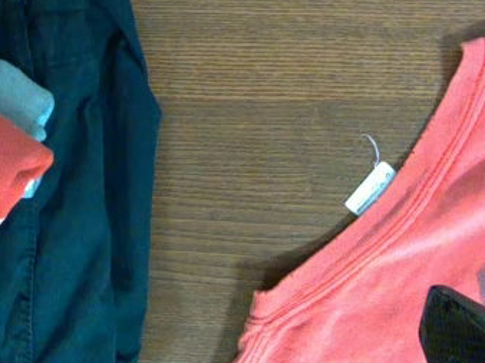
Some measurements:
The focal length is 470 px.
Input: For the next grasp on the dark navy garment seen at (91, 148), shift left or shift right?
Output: For the dark navy garment seen at (91, 148), it's left.
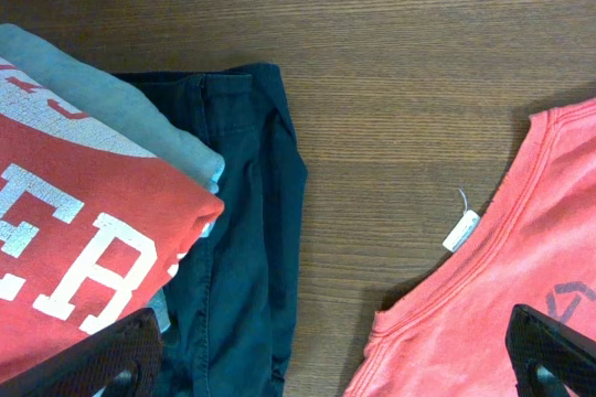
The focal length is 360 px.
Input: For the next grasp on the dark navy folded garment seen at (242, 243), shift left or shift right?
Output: For the dark navy folded garment seen at (242, 243), it's left.
